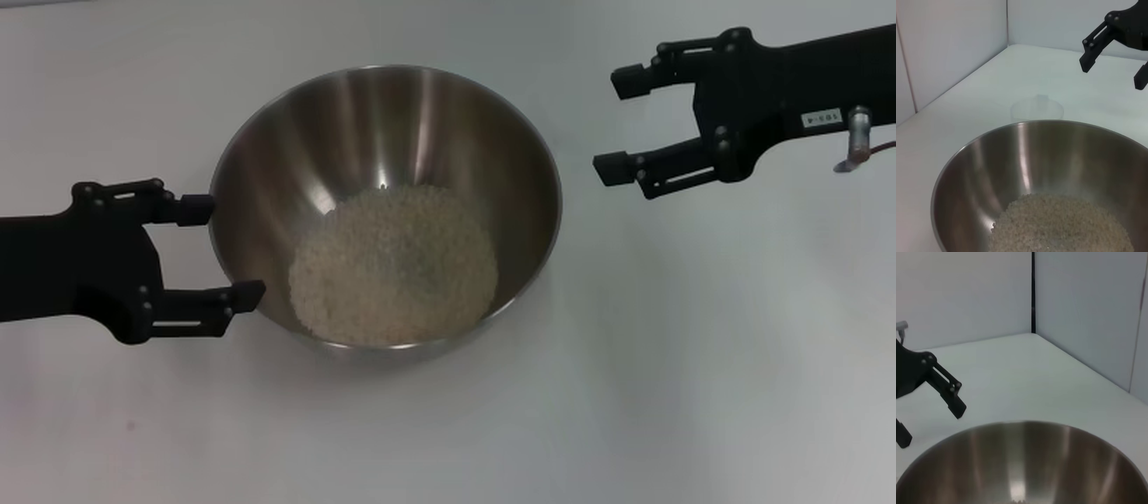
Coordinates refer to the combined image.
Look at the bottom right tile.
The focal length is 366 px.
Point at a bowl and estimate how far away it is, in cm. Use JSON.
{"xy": [1022, 453], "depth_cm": 43.4}
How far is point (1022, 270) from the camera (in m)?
0.876
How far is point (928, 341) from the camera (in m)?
0.857
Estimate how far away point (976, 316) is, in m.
0.879
